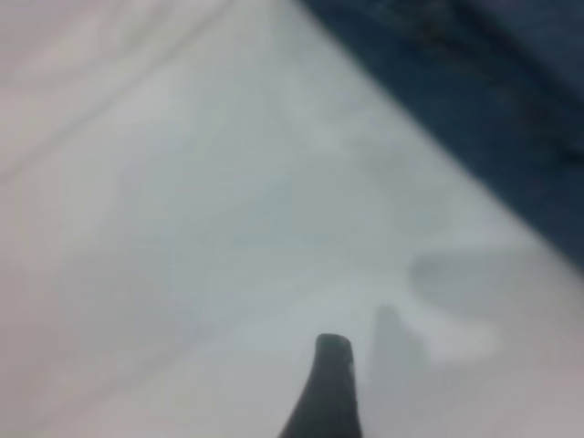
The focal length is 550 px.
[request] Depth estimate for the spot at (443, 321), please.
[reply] ~0.261 m.
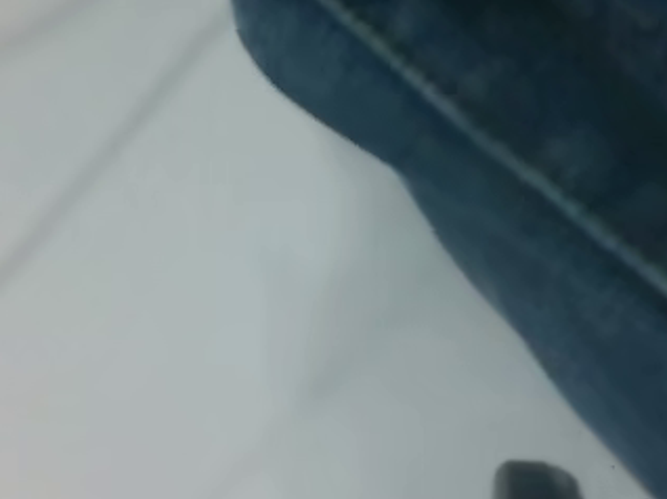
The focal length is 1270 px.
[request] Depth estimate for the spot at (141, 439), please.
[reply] ~0.265 m.
